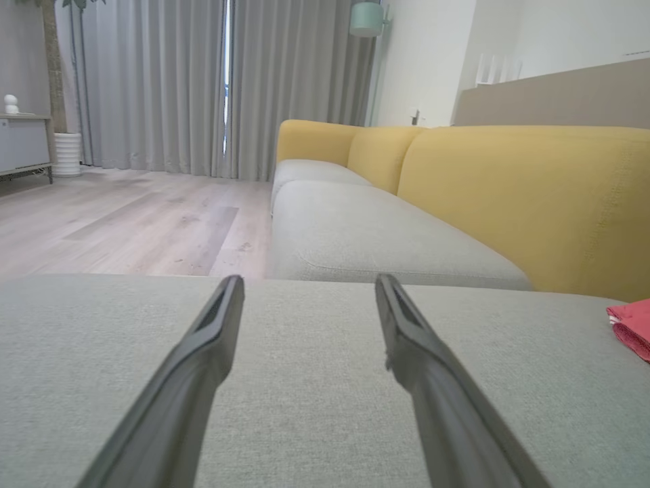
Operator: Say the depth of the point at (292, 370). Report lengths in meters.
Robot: About 0.280m
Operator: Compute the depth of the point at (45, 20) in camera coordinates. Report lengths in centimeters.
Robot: About 239.9cm
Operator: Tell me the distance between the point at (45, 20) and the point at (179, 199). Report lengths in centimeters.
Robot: About 179.1cm
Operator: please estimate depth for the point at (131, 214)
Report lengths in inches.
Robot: About 75.6in
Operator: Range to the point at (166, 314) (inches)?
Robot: About 13.4in
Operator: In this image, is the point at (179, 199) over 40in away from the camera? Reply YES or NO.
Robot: YES
